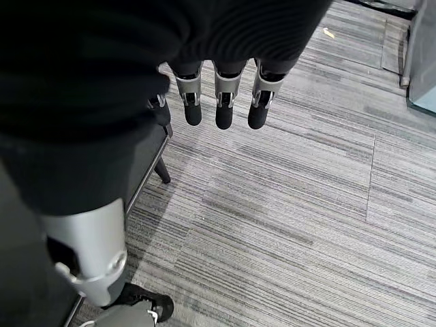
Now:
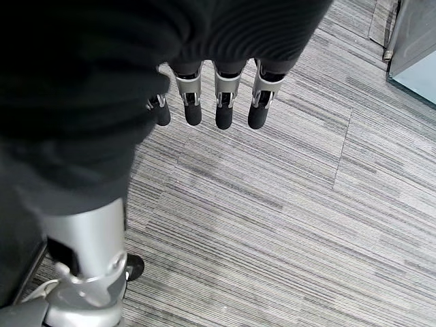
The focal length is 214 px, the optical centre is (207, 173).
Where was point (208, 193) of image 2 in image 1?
[233, 229]
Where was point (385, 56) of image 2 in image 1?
[402, 83]
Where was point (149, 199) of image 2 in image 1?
[177, 237]
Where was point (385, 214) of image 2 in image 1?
[429, 246]
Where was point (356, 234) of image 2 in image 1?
[400, 271]
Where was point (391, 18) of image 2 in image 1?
[402, 47]
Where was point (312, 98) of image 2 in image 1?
[330, 130]
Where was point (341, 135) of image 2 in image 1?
[367, 164]
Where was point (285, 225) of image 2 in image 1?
[317, 262]
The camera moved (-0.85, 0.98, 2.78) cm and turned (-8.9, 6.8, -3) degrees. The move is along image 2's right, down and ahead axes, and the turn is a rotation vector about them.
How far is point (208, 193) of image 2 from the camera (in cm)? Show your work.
Same point in image 1: (233, 229)
Lens distortion: small
Corrected for the turn = (233, 229) rotated by (8.9, -6.8, 3) degrees = (205, 195)
Shift in x = 205 - 208 = -3 px, too small to triangulate
Depth ~ 59.1 cm
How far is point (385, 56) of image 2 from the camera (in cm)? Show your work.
Same point in image 1: (402, 83)
Lens distortion: small
Corrected for the turn = (402, 83) rotated by (8.9, -6.8, 3) degrees = (377, 62)
Shift in x = 377 - 385 = -8 px, too small to triangulate
Depth ~ 83.4 cm
